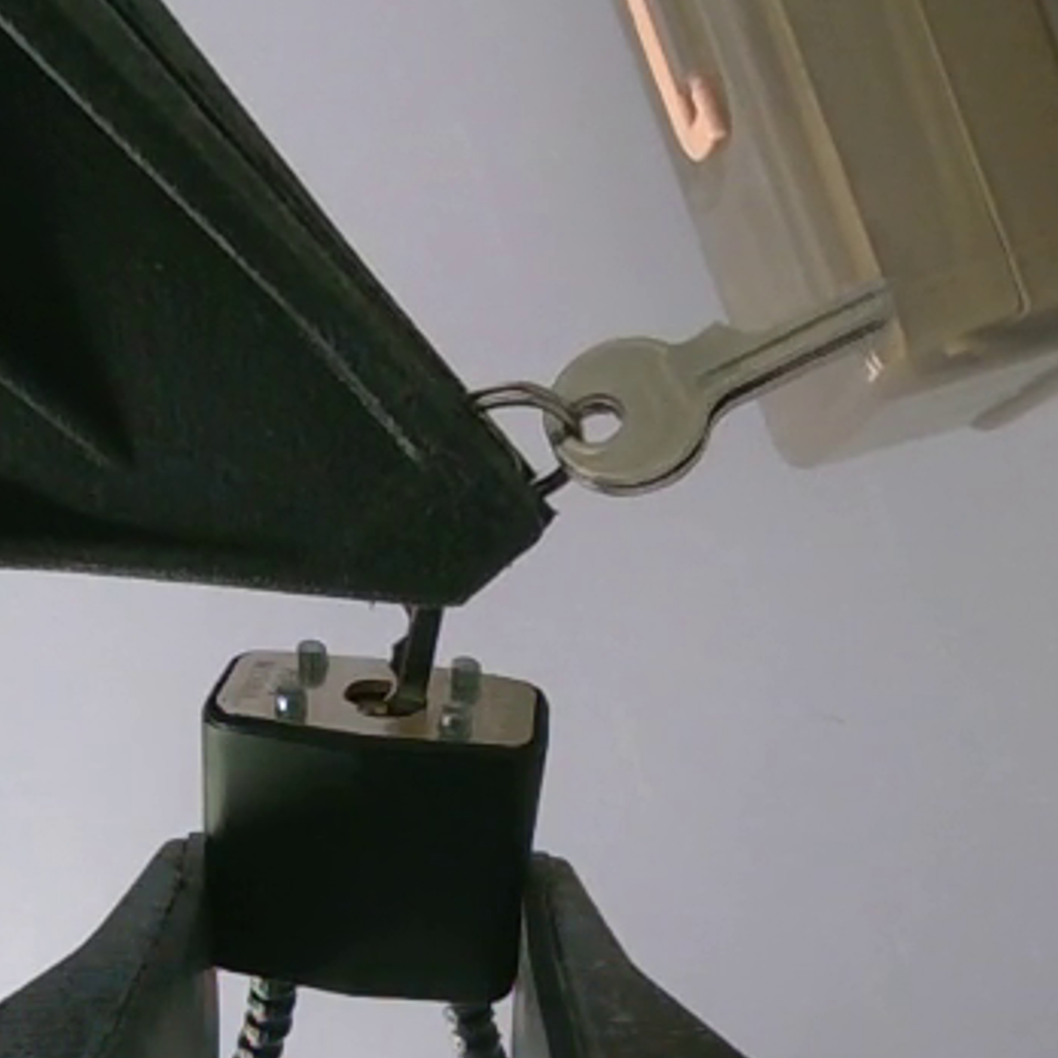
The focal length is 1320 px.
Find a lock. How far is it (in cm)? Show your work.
Position in the image: (370, 772)
Edge pixels: (204, 806), (532, 839)
Apparent span = sqrt((532 - 204)**2 + (839 - 806)**2) = 330 px
True span ~ 3.2 cm
Distance = focal length * true span / apparent span = 1320 * 3.2 / 330 = 12.8 cm
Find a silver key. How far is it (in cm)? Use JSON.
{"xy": [669, 385], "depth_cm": 12.3}
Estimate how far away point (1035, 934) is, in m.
0.752
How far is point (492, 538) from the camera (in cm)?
12.1
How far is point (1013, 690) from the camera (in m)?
0.743
